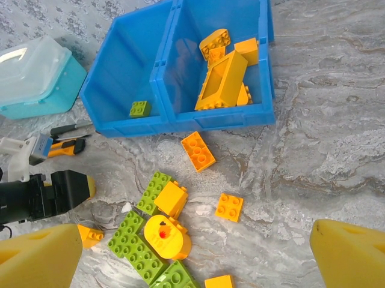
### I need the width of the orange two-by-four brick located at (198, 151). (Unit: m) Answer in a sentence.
The estimated width of the orange two-by-four brick located at (198, 151) is 0.032m.

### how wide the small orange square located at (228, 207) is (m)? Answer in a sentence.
Width-wise, the small orange square located at (228, 207) comes in at 0.032m.

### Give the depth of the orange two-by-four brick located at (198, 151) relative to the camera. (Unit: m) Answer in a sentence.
From the lens, the orange two-by-four brick located at (198, 151) is about 0.364m away.

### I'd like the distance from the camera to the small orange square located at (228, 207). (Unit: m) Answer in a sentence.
The small orange square located at (228, 207) lies at roughly 0.311m from the camera.

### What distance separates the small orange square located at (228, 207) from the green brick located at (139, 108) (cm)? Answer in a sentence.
The vector from the small orange square located at (228, 207) to the green brick located at (139, 108) has a length of 25.4cm.

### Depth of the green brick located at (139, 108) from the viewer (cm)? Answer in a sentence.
The estimated depth of the green brick located at (139, 108) from the camera is 44.9cm.

